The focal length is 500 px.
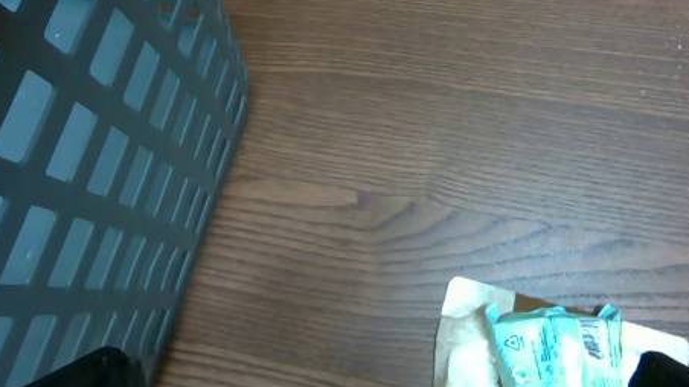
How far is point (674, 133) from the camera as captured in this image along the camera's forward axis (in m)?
0.33

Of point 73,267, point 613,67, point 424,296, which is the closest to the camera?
point 73,267

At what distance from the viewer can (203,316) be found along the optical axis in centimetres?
34.4

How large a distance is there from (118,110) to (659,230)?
32.6 cm

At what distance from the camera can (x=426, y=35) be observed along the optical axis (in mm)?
374

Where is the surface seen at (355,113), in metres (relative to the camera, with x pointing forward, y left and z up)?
(0.366, -0.009, 0.059)

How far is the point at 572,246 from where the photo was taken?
0.32 metres

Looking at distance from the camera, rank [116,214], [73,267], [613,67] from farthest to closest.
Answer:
[613,67], [116,214], [73,267]

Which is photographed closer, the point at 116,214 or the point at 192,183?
the point at 116,214

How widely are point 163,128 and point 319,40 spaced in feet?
0.60

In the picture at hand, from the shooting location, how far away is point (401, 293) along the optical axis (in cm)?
33.0

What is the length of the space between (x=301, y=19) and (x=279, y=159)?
4.53 inches

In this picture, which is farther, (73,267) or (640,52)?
(640,52)

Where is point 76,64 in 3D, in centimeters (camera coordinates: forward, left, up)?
(17.1, 8.9, 4.3)

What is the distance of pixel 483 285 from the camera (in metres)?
0.32

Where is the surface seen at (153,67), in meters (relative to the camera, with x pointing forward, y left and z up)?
(0.218, 0.082, 0.054)

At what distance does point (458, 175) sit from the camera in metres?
0.34

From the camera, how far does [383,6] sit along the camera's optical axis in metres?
0.38

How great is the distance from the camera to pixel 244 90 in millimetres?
342

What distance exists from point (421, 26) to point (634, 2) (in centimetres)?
16.0

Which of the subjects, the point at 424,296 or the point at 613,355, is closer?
the point at 613,355

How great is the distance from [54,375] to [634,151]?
0.36 m

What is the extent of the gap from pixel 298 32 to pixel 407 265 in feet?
0.65
